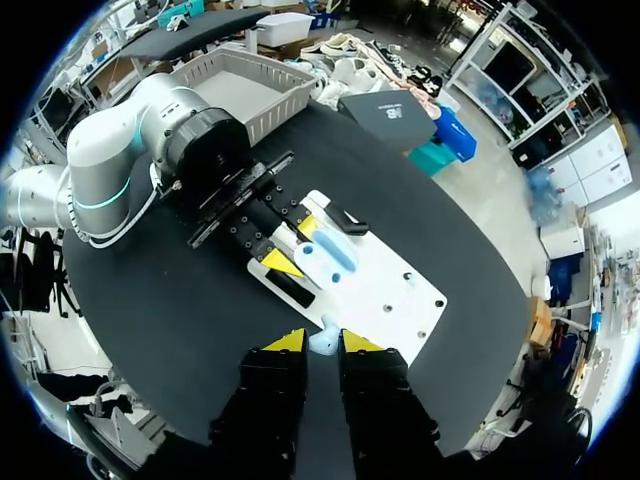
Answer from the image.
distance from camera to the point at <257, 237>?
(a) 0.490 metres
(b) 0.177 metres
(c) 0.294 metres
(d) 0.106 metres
b
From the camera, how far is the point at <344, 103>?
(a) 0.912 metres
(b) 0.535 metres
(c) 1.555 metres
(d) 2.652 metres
b
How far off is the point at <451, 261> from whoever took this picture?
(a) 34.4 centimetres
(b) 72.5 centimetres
a
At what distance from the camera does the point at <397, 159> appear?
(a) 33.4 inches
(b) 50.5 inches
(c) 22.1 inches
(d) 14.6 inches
d
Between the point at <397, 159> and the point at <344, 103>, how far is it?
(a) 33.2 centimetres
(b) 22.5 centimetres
a
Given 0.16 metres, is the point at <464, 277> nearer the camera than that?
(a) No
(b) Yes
a
